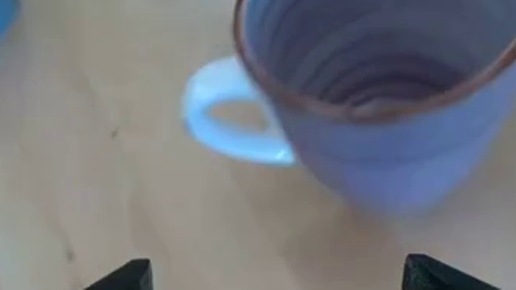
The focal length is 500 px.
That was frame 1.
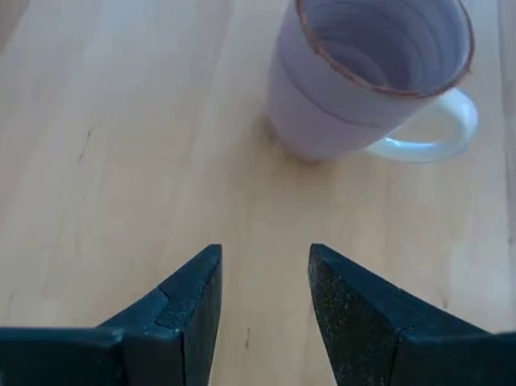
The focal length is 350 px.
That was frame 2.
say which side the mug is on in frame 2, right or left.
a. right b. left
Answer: a. right
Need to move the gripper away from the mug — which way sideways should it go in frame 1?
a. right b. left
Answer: b. left
